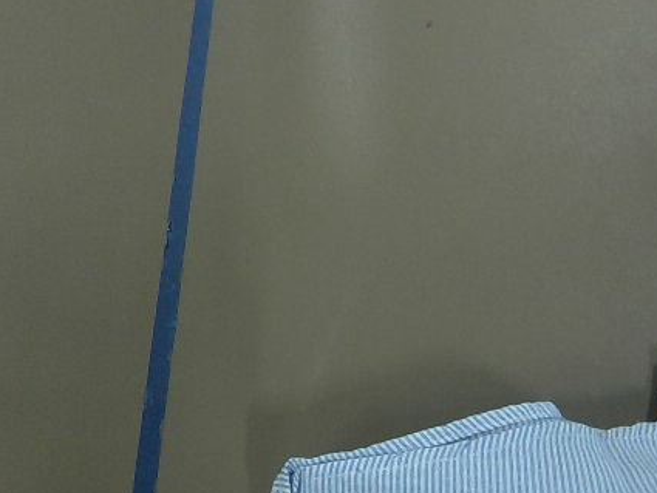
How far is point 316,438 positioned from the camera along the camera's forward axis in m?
0.311

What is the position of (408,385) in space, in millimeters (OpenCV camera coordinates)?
(36, 62, 319)

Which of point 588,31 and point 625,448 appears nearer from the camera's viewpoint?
point 625,448

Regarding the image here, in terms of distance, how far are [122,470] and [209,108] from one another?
17.9 centimetres

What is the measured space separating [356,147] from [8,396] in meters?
0.199

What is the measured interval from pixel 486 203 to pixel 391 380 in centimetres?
9.9

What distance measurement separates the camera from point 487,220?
1.137ft

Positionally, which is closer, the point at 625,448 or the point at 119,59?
the point at 625,448

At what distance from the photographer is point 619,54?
0.379 m

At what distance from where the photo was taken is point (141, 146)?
360 millimetres

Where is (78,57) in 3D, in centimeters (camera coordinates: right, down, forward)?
(-12.9, -9.7, 37.7)

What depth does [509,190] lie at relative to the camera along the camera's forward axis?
1.155 ft

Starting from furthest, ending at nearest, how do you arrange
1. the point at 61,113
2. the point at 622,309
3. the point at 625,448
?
the point at 61,113
the point at 622,309
the point at 625,448

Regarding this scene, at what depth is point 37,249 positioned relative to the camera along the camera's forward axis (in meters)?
0.341

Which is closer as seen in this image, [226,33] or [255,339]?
[255,339]

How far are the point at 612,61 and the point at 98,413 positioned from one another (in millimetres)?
308

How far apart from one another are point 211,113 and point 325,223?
0.272 feet

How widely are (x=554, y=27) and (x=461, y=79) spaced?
0.197ft

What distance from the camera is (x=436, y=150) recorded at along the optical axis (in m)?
0.360

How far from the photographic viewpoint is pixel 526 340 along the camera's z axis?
0.326 meters

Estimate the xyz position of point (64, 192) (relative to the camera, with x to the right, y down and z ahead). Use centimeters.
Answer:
(-12.8, -2.6, 35.1)

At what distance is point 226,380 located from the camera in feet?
1.049

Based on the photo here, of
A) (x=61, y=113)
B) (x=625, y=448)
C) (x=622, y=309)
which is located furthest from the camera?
(x=61, y=113)
